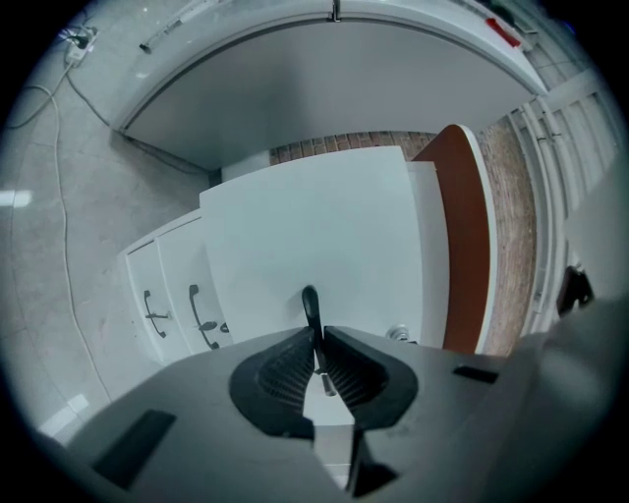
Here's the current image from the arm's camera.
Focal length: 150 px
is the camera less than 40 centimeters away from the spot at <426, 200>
yes

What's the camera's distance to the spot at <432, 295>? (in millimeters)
It's roughly 154 millimeters from the lens.

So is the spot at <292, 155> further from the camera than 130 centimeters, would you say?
no

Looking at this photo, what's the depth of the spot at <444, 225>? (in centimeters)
14.3 centimeters from the camera.

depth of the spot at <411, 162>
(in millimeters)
The depth is 142 millimeters.

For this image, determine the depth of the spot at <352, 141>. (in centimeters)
The camera is 61.9 centimeters from the spot at <352, 141>.

